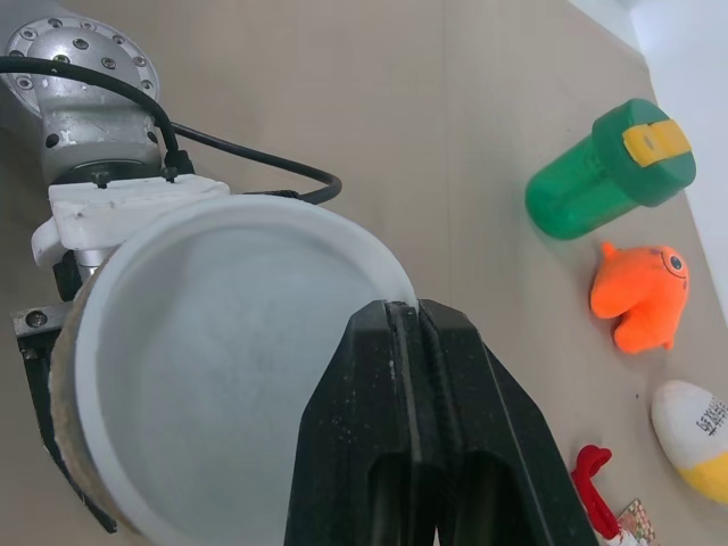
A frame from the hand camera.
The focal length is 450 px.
Can you measure pixel (139, 414) to pixel (61, 441) (cm)?
Pixel (139, 414) and pixel (61, 441) are 1.6 cm apart.
Depth reading at pixel (139, 414) (cm)?
The camera sees pixel (139, 414) at a depth of 8.6 cm.
Pixel (629, 485) to pixel (203, 460), how far (cm)?
The straight-line distance between pixel (629, 485) and pixel (203, 460) is 35.4 cm.
Pixel (662, 313) is how far from pixel (170, 346) (cm)?
The estimated distance from pixel (662, 313) to pixel (170, 346) is 40.7 cm.
What depth would a depth sensor at the camera report for pixel (203, 460) (cm)?
The camera is separated from pixel (203, 460) by 9.2 cm.
How far is pixel (170, 346) from me, looking through this camera (cm)?
The picture puts pixel (170, 346) at a depth of 9.6 cm.
